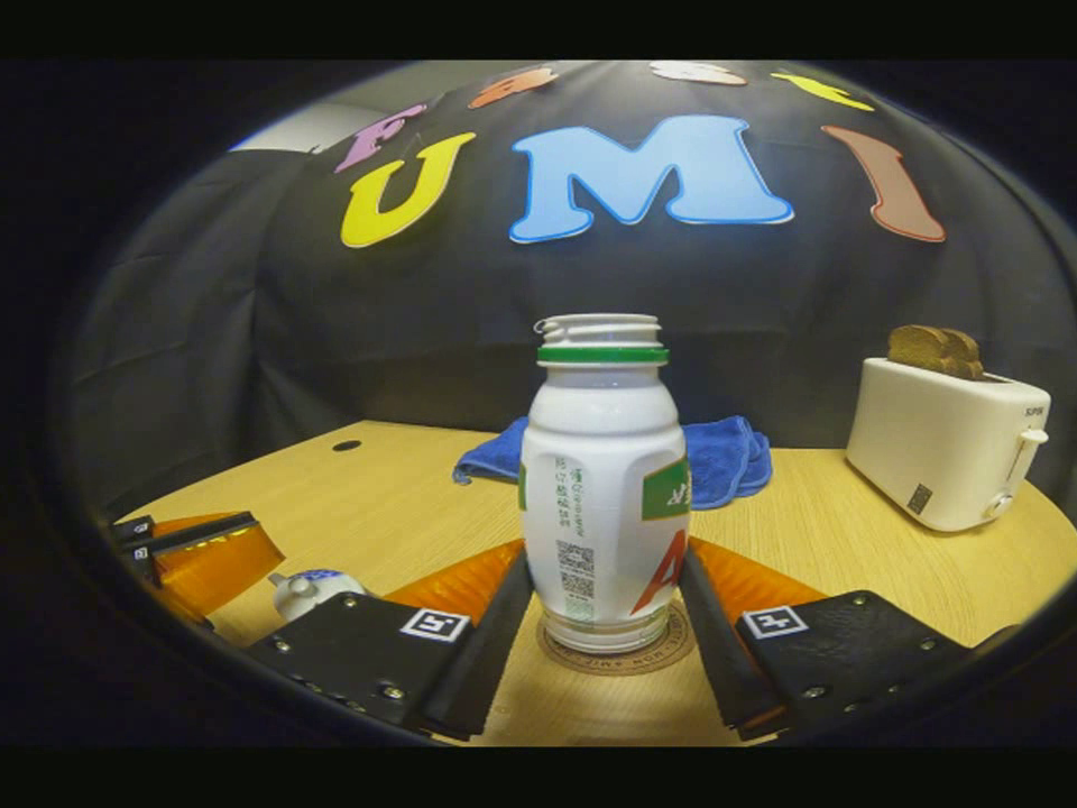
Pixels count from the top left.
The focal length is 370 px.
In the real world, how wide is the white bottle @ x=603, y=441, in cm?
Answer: About 5.3 centimeters across.
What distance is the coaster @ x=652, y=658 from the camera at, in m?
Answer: Its depth is about 0.142 meters.
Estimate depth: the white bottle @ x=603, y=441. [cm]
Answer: It's roughly 9.9 centimeters from the lens.
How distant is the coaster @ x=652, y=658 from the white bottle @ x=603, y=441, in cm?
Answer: Estimated: 12.5 centimeters.
